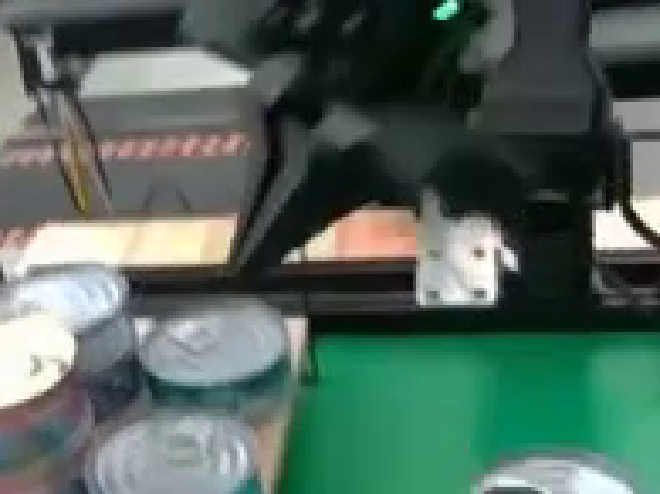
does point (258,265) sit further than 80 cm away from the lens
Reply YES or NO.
NO
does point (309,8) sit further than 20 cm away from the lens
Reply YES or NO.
YES
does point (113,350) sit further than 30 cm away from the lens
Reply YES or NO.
YES
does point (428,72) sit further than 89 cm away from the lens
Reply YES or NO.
NO
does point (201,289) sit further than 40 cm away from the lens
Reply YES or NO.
YES
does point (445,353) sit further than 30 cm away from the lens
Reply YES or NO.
YES
